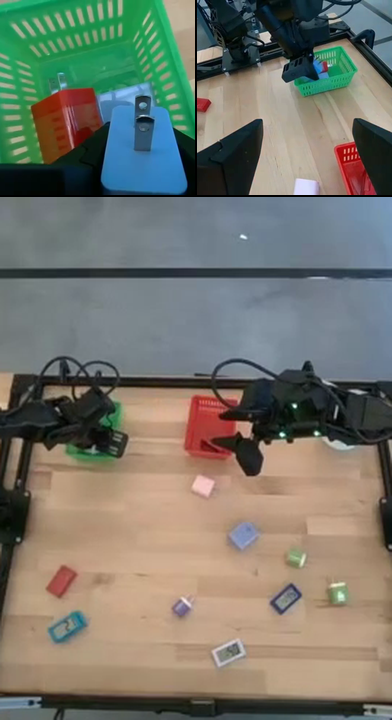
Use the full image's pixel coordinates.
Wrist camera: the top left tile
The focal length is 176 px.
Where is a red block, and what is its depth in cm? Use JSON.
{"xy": [66, 117], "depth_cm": 10.5}
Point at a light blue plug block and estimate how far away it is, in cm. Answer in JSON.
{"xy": [142, 157], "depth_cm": 6.6}
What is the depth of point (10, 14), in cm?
10.2
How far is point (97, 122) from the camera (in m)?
0.117
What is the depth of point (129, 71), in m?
0.156
